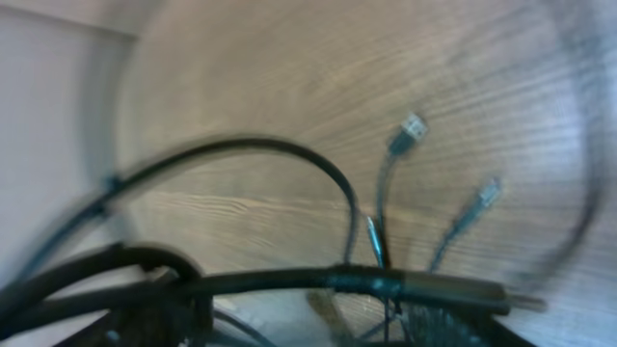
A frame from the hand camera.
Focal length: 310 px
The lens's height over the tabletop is 22.2 centimeters.
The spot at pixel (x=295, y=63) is 0.0 centimeters above the tabletop.
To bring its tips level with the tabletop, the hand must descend 16.0 centimeters.
